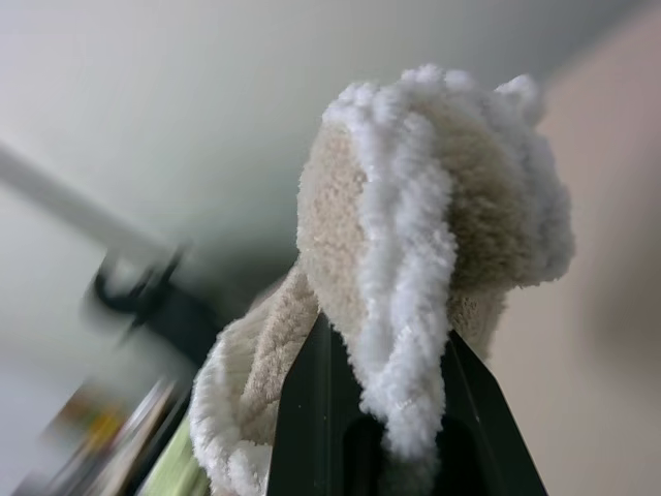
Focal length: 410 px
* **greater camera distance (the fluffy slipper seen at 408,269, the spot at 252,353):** the spot at 252,353
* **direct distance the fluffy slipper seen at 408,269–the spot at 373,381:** 0.7 inches
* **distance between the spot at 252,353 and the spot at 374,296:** 2.3 inches
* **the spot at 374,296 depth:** 2.4 inches
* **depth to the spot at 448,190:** 2.4 inches
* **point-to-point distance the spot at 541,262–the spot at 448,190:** 0.9 inches
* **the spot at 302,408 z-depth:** 2.3 inches
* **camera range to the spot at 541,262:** 2.7 inches
